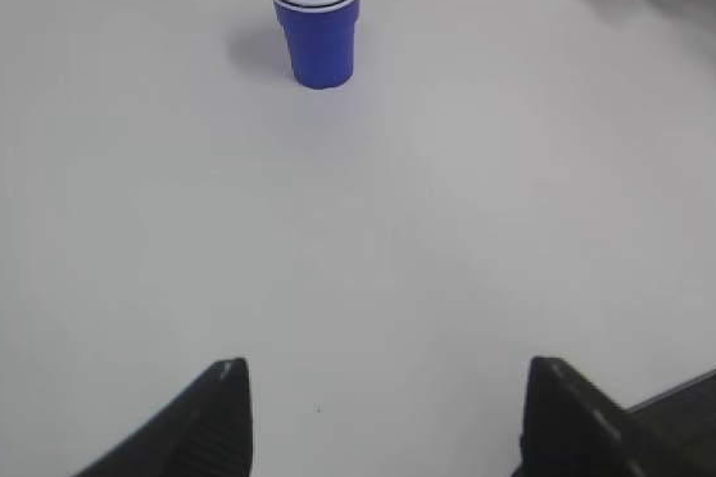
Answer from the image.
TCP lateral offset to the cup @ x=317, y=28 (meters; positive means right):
-0.045
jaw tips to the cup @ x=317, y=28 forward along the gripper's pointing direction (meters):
0.374
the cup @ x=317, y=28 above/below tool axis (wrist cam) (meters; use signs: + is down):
-0.050
